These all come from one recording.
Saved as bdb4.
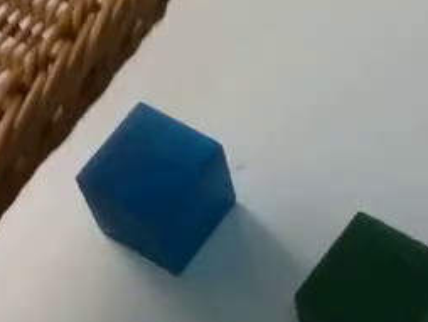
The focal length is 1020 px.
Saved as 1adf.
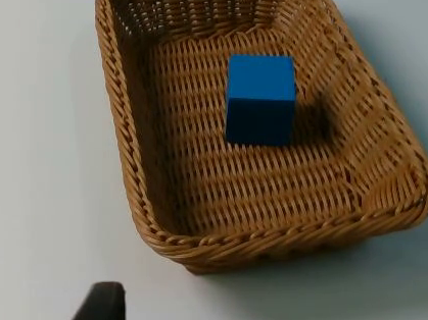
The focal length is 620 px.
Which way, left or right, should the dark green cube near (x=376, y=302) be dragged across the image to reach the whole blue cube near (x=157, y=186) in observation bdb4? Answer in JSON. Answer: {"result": "left"}
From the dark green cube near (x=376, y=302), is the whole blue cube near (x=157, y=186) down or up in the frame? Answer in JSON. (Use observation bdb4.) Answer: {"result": "up"}
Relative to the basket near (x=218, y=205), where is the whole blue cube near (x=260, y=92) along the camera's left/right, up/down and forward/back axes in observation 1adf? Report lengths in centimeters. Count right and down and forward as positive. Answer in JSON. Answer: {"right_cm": 3.2, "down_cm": -8.5, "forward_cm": -0.2}
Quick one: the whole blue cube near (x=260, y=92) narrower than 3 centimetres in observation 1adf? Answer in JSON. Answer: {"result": false}
